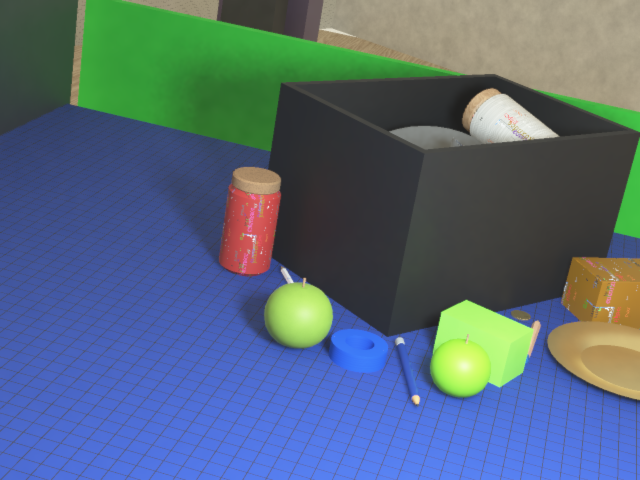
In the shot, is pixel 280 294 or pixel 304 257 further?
pixel 304 257

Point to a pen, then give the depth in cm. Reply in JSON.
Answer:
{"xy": [407, 371], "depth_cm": 120.1}

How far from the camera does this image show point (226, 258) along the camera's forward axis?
1375 millimetres

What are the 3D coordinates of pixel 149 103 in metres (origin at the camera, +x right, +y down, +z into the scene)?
(-0.294, -0.235, 1.966)

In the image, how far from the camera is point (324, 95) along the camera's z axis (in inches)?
56.07

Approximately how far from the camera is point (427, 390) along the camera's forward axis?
118.9 centimetres

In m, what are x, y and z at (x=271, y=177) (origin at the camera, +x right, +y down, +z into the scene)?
(-0.058, -0.075, 1.358)

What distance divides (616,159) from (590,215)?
77 millimetres

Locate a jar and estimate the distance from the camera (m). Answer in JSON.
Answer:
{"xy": [250, 221], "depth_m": 1.347}

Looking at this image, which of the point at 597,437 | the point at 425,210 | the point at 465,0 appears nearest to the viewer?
the point at 597,437

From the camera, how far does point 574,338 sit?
134.1 cm

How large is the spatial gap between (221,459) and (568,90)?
440.1 cm

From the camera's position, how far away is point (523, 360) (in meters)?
1.250

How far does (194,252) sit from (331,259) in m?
0.185

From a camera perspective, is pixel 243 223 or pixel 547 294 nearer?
pixel 243 223

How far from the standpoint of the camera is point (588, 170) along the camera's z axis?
1404 millimetres

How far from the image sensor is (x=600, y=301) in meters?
1.383

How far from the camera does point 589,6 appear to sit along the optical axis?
16.432 feet

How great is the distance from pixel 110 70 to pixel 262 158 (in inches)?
13.88
